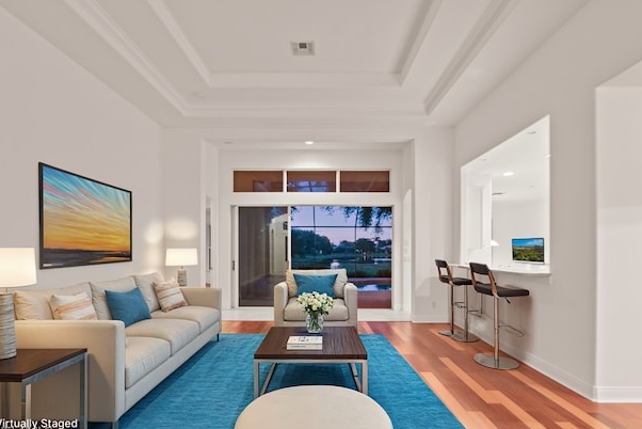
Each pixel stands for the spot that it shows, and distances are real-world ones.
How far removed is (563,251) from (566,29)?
6.14ft

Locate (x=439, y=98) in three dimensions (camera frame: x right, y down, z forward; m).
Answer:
(1.53, -1.48, 5.18)

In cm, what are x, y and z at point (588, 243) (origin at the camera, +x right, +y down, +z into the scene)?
(210, 23, 316)

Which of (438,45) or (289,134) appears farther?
(289,134)

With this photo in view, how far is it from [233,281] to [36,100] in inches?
185

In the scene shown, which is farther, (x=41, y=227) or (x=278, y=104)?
(x=278, y=104)

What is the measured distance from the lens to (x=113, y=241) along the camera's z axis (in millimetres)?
4537

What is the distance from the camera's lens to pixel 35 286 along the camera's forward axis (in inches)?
132

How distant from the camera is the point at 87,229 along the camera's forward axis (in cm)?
404

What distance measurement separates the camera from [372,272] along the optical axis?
769 cm

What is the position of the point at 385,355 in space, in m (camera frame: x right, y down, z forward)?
(0.70, 1.53, 4.35)

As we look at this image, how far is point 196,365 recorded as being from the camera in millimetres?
4037

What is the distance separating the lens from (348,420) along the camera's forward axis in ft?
6.19

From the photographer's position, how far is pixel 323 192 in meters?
7.54

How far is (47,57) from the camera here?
3.53m

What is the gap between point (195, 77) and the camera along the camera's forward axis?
4.88 meters

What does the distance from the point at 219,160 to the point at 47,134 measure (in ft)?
13.1

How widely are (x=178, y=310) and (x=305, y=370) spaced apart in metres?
1.67

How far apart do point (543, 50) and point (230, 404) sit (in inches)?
161

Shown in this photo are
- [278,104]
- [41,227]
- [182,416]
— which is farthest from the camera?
[278,104]

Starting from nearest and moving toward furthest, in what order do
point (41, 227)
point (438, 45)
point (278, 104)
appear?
point (41, 227) → point (438, 45) → point (278, 104)

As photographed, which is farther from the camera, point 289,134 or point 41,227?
point 289,134

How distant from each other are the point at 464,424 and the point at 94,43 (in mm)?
4285
